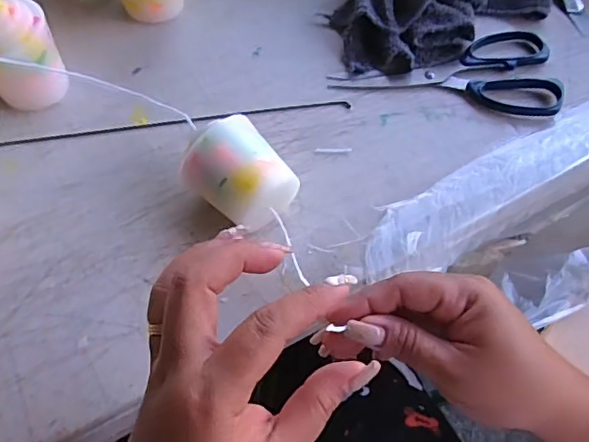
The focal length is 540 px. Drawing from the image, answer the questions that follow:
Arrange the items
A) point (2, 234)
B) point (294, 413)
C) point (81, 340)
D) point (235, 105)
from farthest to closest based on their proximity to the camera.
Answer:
point (235, 105) > point (2, 234) > point (81, 340) > point (294, 413)

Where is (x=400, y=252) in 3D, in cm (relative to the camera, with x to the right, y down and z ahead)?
(7.4, 2.2, 36.1)

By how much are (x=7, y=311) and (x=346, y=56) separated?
11.83 inches

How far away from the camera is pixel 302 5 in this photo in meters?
0.470

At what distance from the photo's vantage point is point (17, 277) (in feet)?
1.175

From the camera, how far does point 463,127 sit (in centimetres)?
40.7

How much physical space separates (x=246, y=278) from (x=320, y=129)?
5.18 inches

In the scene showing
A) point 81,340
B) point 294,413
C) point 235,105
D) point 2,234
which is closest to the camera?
point 294,413

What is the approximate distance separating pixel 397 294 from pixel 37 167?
0.903 ft

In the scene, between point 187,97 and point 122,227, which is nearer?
point 122,227

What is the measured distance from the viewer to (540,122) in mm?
407

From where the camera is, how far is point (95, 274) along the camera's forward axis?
35.9 cm

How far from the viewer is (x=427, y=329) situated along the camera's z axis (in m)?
0.272

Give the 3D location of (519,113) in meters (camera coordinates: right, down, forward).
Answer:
(0.180, -0.086, 0.412)

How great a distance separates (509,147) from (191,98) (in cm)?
24.5

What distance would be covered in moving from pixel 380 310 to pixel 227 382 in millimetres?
92

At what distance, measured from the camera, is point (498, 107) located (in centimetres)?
41.5

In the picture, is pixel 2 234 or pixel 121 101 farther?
pixel 121 101

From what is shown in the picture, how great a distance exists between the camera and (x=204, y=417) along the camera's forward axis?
208 mm

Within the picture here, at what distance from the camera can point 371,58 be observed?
43.5cm

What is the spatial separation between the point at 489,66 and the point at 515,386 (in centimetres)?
28.1

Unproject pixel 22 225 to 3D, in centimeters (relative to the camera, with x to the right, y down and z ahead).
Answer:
(-17.5, 0.4, 37.6)

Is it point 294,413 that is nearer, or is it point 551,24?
point 294,413
